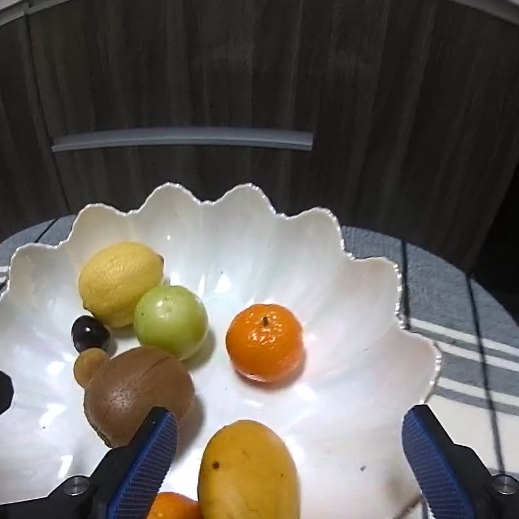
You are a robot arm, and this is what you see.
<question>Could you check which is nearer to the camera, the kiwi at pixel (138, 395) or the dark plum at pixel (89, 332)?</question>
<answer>kiwi</answer>
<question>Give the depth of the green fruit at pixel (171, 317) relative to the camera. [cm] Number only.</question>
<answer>20.5</answer>
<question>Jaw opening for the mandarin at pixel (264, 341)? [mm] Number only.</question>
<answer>48</answer>
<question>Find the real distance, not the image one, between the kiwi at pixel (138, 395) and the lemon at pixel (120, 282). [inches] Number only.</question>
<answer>3.3</answer>
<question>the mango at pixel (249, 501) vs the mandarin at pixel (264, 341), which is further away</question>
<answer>mandarin</answer>
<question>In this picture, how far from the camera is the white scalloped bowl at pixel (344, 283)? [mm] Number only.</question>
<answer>232</answer>
